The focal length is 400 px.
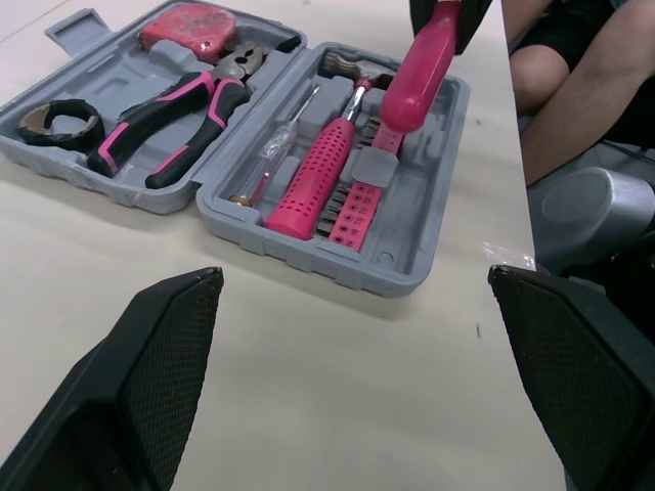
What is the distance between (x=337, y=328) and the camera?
0.166 m

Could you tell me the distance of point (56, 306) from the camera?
6.38 inches

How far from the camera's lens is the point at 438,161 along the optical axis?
0.751ft

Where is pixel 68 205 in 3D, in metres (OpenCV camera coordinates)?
(-0.128, -0.020, 0.195)

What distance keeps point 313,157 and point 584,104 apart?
0.820 m

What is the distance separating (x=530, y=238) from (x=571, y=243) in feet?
0.559

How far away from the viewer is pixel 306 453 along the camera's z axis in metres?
0.137

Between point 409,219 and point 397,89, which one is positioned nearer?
point 397,89

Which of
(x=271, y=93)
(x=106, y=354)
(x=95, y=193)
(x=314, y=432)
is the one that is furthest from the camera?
(x=271, y=93)

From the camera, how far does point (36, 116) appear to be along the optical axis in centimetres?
21.7

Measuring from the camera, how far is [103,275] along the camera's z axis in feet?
0.564

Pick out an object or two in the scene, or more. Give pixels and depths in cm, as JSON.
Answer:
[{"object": "pink-handled screwdriver", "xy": [420, 67], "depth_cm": 16.5}, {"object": "pink handle", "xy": [312, 173], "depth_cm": 21.0}, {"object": "red tape measure", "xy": [189, 26], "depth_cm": 28.8}, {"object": "black tape roll", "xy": [56, 122], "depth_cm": 21.7}]

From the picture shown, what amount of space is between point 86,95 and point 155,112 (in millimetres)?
50

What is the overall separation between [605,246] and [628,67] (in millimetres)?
614

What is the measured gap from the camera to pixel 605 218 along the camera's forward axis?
321mm

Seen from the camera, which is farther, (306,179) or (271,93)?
(271,93)

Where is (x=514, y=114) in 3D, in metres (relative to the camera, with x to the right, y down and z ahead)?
(0.135, -0.096, 0.288)

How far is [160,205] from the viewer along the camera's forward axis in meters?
0.190
